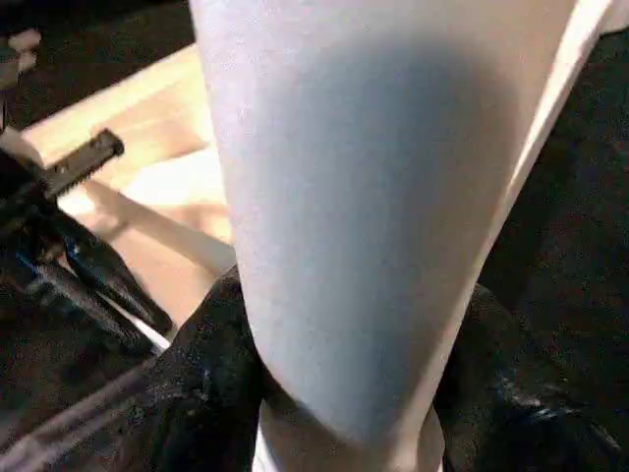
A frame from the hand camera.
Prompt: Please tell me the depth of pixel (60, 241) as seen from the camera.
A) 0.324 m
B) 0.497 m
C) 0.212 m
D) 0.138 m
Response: C

